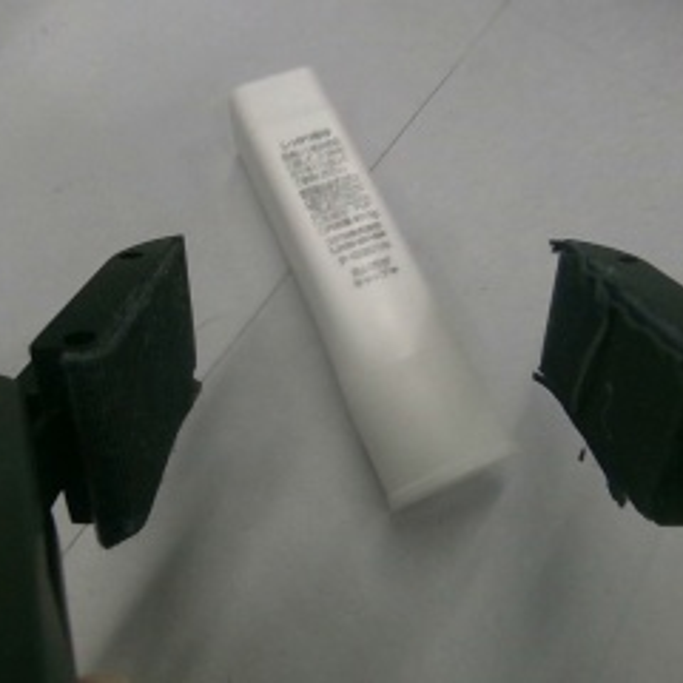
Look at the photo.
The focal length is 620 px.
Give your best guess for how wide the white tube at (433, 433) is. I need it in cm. About 2.0 cm across.
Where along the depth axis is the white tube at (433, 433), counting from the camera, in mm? Its depth is about 101 mm.
